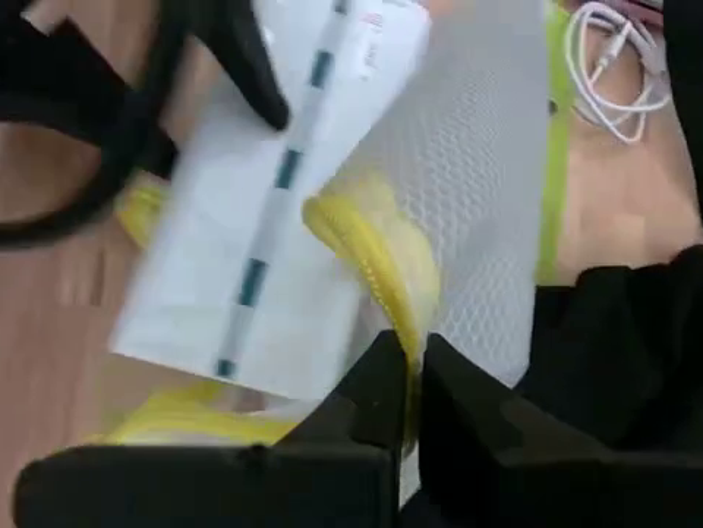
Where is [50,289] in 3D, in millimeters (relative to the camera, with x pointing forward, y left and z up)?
(216, 136, -12)

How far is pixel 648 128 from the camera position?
0.294 m

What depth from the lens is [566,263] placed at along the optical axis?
269 millimetres

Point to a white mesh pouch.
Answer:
[469,162]

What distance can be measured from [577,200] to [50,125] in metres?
0.264

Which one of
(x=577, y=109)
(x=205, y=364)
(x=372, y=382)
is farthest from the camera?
(x=577, y=109)

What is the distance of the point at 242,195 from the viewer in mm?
194

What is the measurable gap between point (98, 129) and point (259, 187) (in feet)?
0.211

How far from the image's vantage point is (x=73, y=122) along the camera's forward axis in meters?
0.176

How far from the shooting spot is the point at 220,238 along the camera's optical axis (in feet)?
0.627

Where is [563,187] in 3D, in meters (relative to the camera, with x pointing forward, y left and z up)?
(0.275, -0.124, 0.045)

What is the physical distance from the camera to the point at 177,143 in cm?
23.6

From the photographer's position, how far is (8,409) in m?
0.206

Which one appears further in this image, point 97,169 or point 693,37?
point 693,37

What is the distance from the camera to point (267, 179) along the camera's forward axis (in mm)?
196

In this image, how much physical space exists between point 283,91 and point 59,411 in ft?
0.558

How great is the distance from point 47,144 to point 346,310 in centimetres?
16.3
